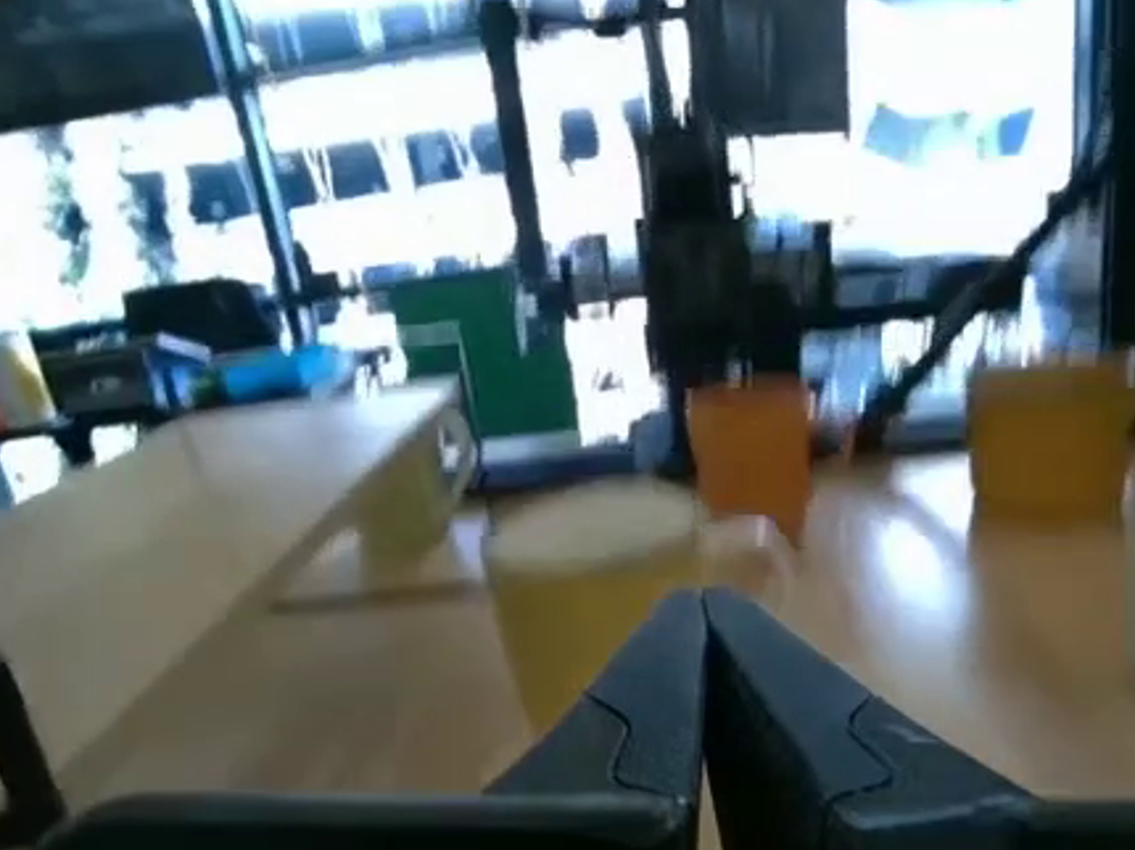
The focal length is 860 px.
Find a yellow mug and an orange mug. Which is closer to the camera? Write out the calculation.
Yellow mug: at (405, 516), depth ≈ 69.6 cm
Orange mug: at (750, 447), depth ≈ 59.9 cm
Depths: 59.9 < 69.6
Closer to the camera: orange mug
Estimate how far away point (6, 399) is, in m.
2.126
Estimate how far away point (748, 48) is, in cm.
119.0
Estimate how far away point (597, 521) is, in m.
0.374
